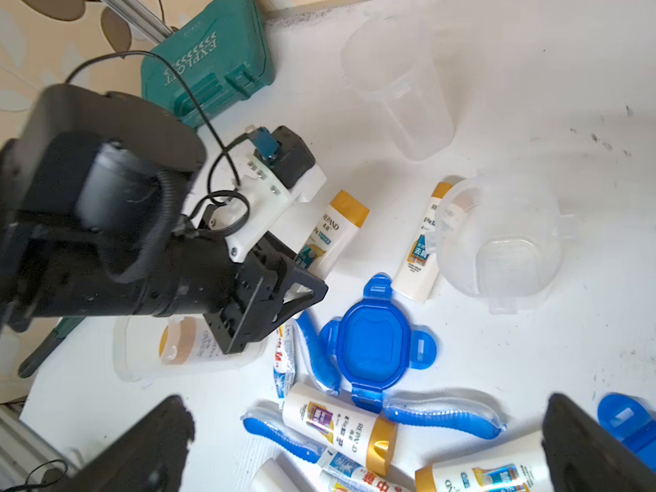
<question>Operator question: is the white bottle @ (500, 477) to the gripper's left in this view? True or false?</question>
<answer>False.</answer>
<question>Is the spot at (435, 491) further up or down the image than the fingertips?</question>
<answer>The spot at (435, 491) is further down in the image.</answer>
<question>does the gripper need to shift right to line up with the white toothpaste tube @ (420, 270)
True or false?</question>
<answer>True.</answer>
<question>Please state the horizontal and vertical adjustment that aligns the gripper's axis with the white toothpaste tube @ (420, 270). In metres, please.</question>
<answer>It's 0.060 meters right and 0.126 meters down in the gripper's frame.</answer>
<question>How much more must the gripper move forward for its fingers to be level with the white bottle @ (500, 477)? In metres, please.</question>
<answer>0.104 meters forward.</answer>
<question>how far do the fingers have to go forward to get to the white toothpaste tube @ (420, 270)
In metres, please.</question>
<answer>Approximately 0.244 meters.</answer>
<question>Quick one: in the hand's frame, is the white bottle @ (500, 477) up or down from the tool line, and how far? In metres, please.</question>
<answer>Nudge it 0.213 meters down.</answer>
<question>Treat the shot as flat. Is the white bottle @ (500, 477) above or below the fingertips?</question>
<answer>In the shot, the white bottle @ (500, 477) is below the fingertips.</answer>
